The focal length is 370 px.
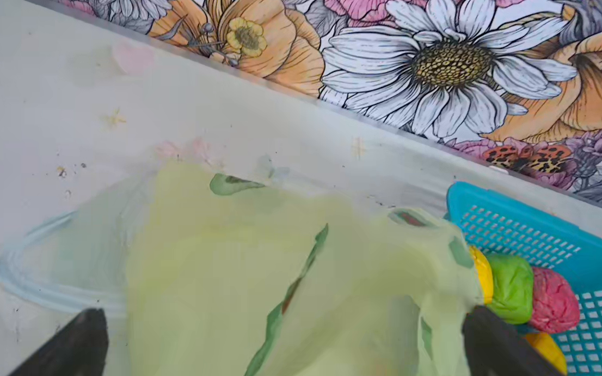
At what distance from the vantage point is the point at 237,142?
464 mm

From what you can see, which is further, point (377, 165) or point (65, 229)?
point (377, 165)

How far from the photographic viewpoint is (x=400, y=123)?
2.024 ft

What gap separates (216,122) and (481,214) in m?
0.343

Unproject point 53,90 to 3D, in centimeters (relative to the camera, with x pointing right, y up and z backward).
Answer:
(-28.1, 10.4, -39.3)

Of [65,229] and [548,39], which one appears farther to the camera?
[548,39]

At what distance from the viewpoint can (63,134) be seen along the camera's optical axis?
0.380m

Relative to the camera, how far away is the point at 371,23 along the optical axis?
0.459 meters

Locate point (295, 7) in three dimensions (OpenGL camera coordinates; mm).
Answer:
(-8, 220, -446)

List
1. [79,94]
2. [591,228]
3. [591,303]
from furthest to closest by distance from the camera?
[591,228]
[591,303]
[79,94]

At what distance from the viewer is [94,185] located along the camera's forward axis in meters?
0.373

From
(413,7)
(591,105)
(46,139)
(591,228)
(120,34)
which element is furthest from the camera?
(591,228)

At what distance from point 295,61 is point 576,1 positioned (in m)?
0.353

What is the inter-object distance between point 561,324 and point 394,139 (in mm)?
295

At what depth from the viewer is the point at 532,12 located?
1.414 ft

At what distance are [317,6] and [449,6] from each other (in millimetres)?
163

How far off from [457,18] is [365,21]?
11.5cm

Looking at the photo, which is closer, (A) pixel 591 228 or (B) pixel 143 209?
(B) pixel 143 209

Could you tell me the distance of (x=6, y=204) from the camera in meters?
0.335

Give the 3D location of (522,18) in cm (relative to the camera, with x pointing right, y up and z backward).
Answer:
(27.5, 19.8, -43.9)

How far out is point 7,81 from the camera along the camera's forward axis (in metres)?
0.376

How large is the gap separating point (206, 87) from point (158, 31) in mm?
113

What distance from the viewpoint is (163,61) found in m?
0.468
